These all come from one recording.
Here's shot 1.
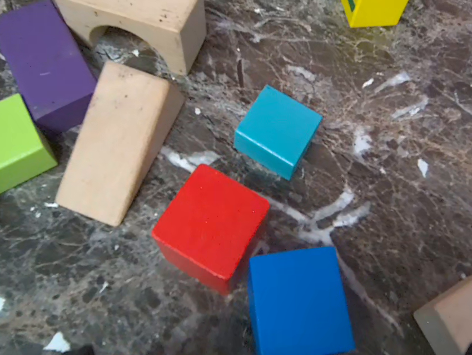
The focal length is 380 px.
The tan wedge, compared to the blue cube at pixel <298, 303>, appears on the left side in the image.
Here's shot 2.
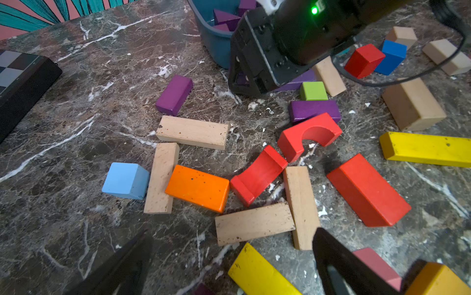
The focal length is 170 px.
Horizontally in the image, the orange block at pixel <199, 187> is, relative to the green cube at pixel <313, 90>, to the left.
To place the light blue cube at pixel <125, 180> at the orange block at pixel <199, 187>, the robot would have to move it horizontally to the right in the image.
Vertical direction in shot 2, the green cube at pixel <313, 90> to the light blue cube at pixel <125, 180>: down.
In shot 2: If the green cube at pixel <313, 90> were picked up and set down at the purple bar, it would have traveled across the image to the left.
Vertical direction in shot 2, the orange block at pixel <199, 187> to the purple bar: up.
